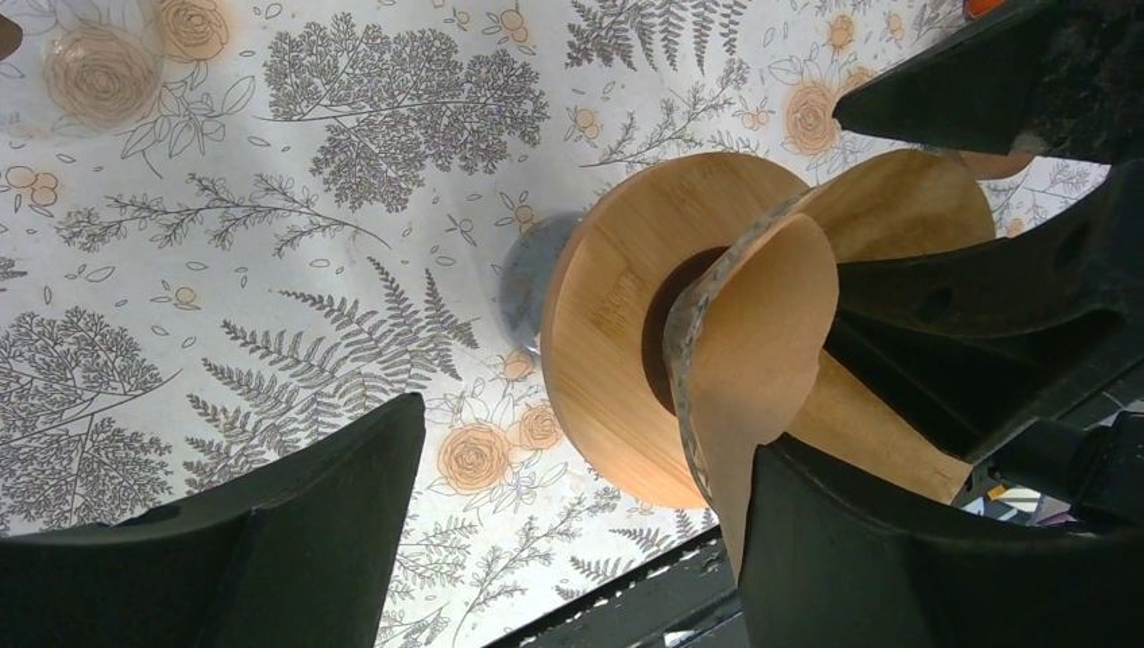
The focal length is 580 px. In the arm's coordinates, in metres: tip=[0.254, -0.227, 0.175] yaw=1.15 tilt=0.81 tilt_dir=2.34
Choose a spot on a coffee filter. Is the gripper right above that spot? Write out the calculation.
Coffee filter: pixel (769, 338)
Going straight down, the gripper lands at: (453, 325)
Gap right in the picture ≈ 0.040 m
Gap up in the picture ≈ 0.019 m (measured in the arm's xy plane; from this camera angle, the point appears below the landing spot)
Picture right, in the arm's axes = (cos(yaw), sin(yaw)) = (cos(1.15), sin(1.15)) = (0.408, 0.913)
Picture up, in the arm's axes = (-sin(yaw), cos(yaw)) = (-0.913, 0.408)
Move = gap right × picture right + gap up × picture up = 0.040 × (0.408, 0.913) + 0.019 × (-0.913, 0.408) = (-0.001, 0.044) m
Target = tip + move = (0.254, -0.227) + (-0.001, 0.044) = (0.253, -0.183) m
Length of the move = √((-0.001)² + 0.044²) = 0.044 m
Lined up (within 0.02 m)? 0.044 ≥ 0.02, so no
